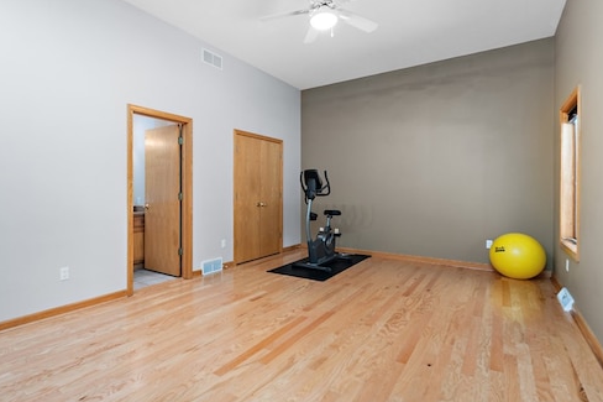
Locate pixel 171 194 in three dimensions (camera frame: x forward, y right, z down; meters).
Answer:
(4.53, -1.83, -0.09)

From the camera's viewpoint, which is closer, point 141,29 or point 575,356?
point 575,356

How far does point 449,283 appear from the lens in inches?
175

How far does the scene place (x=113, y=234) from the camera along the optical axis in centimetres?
348

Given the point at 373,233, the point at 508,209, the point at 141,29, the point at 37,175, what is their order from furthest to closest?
1. the point at 373,233
2. the point at 508,209
3. the point at 141,29
4. the point at 37,175

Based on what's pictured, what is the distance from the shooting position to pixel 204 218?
15.4ft

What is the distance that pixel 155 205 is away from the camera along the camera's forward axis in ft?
15.5

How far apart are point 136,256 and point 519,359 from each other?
4737mm

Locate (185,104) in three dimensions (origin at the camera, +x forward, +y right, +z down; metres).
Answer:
(4.30, -1.55, -1.28)

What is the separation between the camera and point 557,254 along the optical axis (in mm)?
4539

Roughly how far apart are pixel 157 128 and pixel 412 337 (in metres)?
4.13

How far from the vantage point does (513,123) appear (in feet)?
16.7

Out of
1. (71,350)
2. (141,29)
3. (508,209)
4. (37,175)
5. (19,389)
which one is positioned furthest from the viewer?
(508,209)

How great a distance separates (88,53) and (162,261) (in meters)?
2.78

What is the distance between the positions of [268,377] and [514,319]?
2427 mm

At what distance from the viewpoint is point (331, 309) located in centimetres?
338

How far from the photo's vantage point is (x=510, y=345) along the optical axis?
2727mm

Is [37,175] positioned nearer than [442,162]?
Yes

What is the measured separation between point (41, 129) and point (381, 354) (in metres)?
3.42

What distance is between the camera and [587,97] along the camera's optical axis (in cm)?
305

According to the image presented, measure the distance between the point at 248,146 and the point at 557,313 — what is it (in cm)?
440

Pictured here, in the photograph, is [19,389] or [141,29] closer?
[19,389]

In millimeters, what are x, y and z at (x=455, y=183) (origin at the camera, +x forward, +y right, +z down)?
(5493, 2375, -279)
